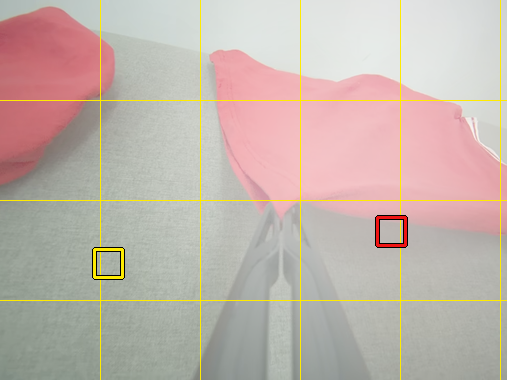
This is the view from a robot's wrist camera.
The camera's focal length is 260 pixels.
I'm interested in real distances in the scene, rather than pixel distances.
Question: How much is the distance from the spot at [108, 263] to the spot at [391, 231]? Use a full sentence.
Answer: The distance from the spot at [108, 263] to the spot at [391, 231] is 8 in.

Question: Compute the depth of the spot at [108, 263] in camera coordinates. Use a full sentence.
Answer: The camera is separated from the spot at [108, 263] by 6 in.

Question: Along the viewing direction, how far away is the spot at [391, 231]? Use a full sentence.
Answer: The camera sees the spot at [391, 231] at a depth of 8 in.

